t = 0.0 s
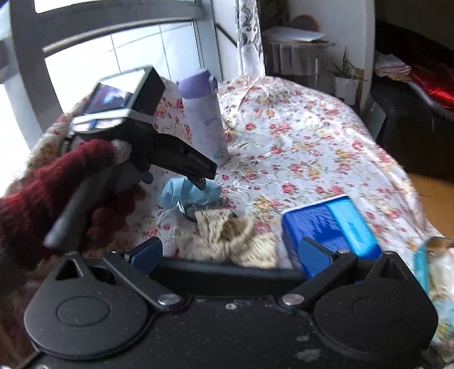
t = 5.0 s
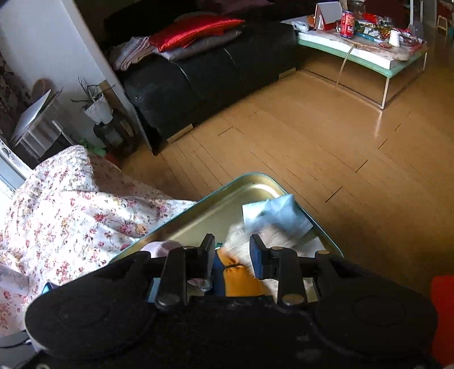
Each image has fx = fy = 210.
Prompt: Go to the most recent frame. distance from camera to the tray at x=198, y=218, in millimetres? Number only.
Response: 298

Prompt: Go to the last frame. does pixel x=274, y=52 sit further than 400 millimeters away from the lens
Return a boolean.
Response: True

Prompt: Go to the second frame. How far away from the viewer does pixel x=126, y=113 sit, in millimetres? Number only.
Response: 1003

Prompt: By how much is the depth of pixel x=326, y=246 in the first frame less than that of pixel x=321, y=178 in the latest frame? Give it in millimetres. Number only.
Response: 517

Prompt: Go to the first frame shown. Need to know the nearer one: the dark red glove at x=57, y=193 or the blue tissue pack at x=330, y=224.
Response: dark red glove

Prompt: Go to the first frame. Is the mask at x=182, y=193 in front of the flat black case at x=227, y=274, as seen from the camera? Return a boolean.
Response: False

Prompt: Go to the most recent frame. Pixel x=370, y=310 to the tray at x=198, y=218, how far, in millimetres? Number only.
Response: 269

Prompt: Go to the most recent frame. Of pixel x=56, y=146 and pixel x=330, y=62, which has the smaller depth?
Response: pixel x=56, y=146

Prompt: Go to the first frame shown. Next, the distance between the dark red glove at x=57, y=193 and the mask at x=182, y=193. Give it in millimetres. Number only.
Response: 181

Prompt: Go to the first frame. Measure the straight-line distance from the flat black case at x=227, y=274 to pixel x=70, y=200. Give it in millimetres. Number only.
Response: 148

